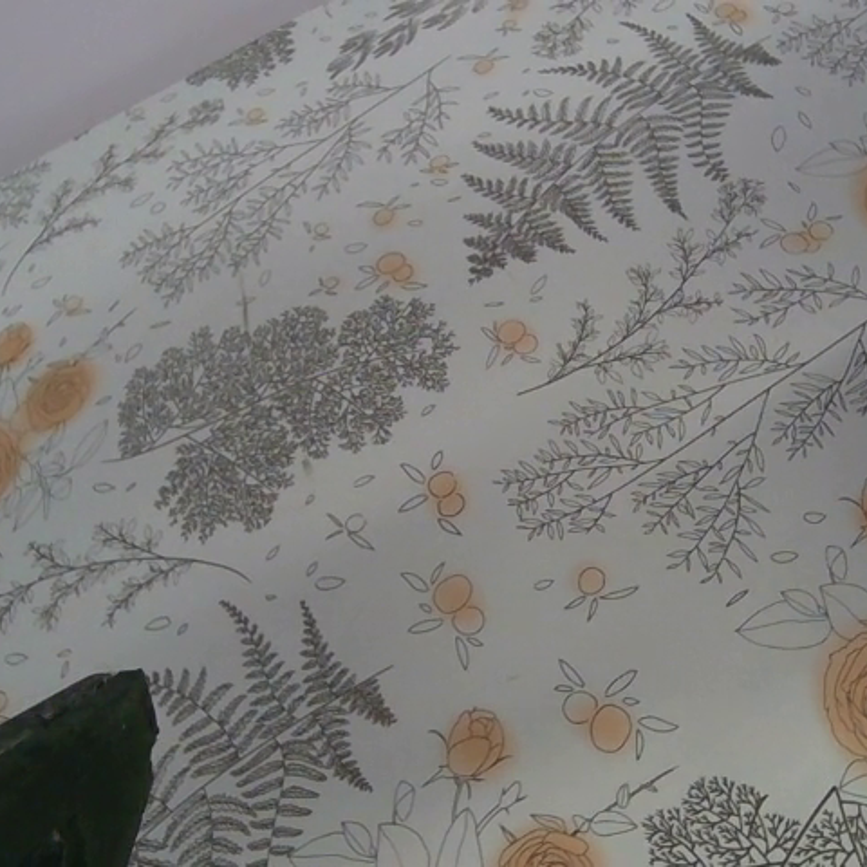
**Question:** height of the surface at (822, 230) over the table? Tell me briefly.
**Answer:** It's 0.0 cm up.

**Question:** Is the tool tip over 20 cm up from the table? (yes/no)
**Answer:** No

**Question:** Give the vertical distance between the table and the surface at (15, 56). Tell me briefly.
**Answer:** It's 3.9 cm up.

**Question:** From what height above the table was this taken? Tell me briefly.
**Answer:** The camera is at 23.4 cm.

